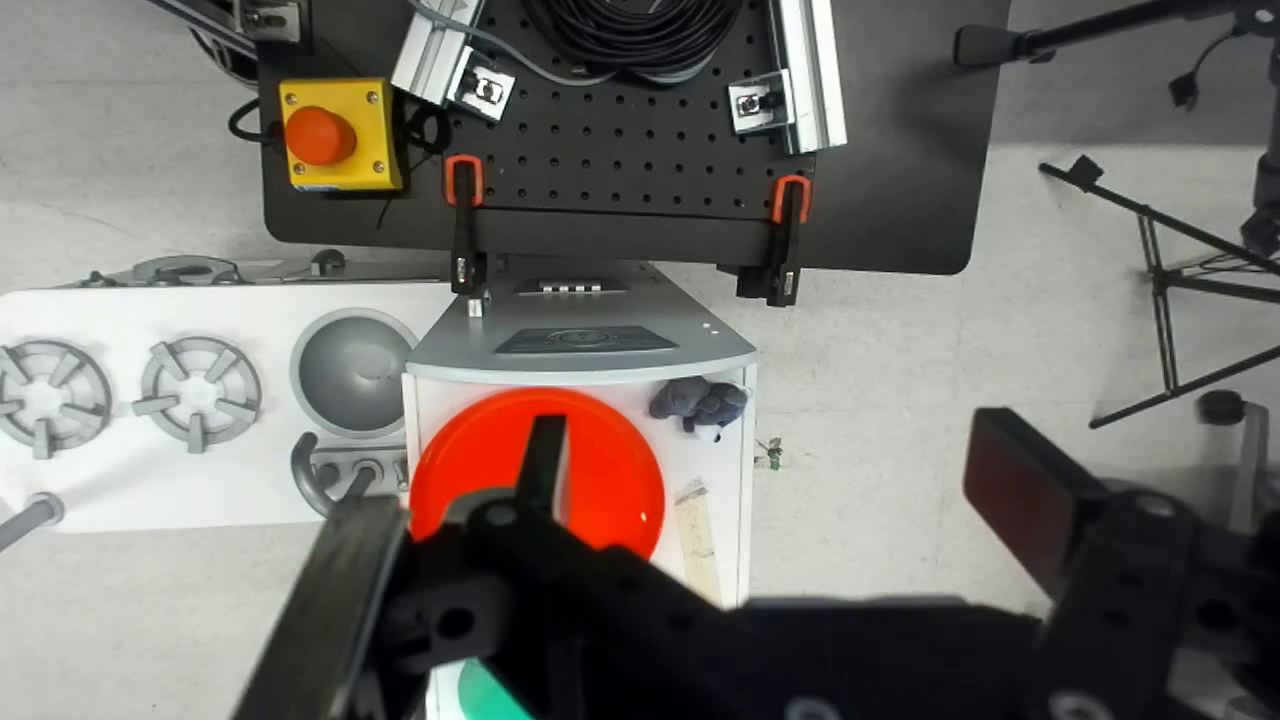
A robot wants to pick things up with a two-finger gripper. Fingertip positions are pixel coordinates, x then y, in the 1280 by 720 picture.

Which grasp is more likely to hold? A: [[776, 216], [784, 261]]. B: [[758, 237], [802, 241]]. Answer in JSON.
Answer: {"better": "B", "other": "too_narrow"}

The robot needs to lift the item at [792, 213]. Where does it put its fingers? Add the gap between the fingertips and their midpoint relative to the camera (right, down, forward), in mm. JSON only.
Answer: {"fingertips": [[744, 245], [814, 253]], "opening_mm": 61, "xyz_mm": [120, -92, 618]}

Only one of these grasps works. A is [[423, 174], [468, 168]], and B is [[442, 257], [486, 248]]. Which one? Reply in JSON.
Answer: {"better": "B", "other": "finger_hits_object"}

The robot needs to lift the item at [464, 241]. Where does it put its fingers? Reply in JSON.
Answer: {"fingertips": [[443, 223], [488, 223]]}

